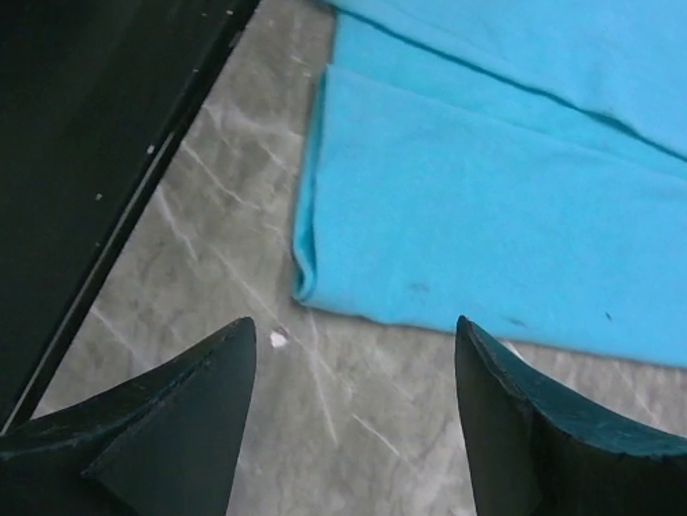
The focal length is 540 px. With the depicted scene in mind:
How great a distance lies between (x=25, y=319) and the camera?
0.209 m

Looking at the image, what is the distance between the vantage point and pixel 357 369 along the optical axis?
0.243 metres

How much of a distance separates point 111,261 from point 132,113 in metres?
0.059

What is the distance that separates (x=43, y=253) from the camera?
0.210 metres

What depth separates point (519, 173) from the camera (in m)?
0.260

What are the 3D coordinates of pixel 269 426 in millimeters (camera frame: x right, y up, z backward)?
(-32, -73, -234)

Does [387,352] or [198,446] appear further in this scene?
[387,352]

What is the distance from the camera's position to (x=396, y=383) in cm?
24.8

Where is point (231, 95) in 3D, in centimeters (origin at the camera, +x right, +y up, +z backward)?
(-4.7, 6.8, -22.8)

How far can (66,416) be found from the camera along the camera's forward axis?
8.5 cm

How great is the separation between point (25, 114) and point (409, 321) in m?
0.174

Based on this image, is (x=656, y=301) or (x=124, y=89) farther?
(x=656, y=301)

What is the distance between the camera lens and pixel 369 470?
0.805 ft

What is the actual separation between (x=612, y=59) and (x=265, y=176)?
18.9cm

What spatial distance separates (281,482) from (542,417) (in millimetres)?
183

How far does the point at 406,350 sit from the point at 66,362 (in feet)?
0.465

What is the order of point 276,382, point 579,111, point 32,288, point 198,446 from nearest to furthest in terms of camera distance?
point 198,446
point 32,288
point 276,382
point 579,111

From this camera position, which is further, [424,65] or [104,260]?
[424,65]

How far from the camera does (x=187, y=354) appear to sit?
0.385ft

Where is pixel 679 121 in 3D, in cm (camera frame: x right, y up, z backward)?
(18.2, 7.4, -28.2)

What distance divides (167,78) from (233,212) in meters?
0.059

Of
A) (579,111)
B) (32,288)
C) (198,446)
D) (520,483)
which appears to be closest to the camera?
(520,483)

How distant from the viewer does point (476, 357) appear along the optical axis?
115mm
